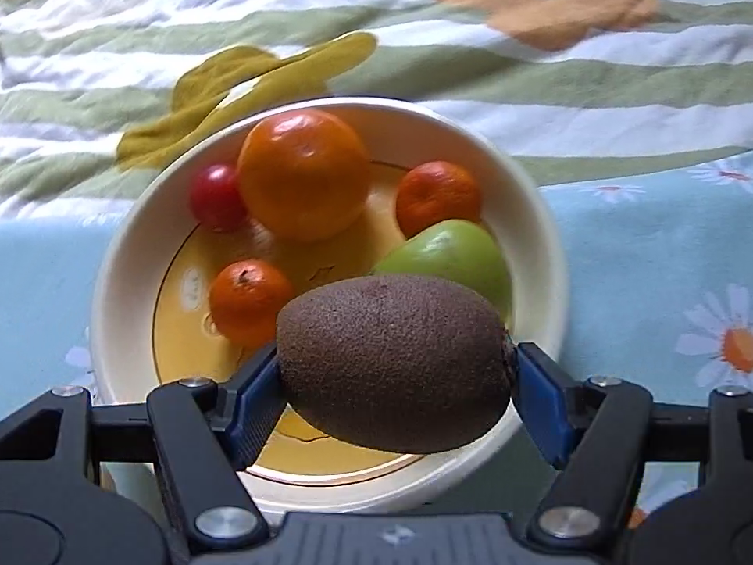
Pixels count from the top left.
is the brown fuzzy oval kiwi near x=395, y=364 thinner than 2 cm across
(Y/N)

N

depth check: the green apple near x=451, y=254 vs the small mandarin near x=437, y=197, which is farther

The small mandarin

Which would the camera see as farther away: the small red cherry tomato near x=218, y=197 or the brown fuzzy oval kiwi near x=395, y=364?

The small red cherry tomato

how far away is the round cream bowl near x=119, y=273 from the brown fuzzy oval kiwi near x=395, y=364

17.7 cm

